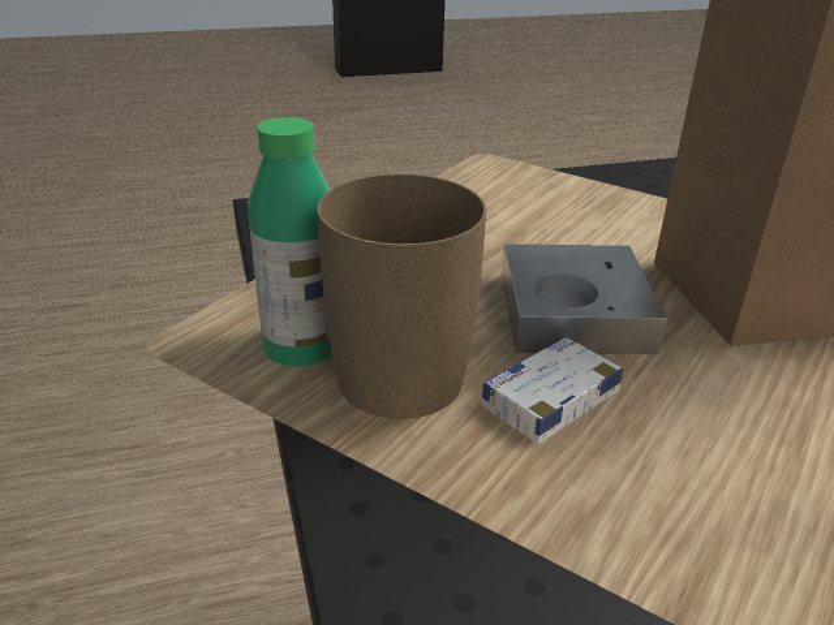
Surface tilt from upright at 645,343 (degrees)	0°
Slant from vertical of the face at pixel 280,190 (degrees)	22°
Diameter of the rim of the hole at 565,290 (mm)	42 millimetres
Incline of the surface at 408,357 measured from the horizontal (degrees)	86°
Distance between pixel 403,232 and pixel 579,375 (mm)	133 millimetres
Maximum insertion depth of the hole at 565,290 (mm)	12 millimetres
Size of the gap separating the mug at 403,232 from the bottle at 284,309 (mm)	4 millimetres
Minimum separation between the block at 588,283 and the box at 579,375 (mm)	6 millimetres
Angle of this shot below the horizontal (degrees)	33°
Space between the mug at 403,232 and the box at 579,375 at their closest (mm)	14 millimetres
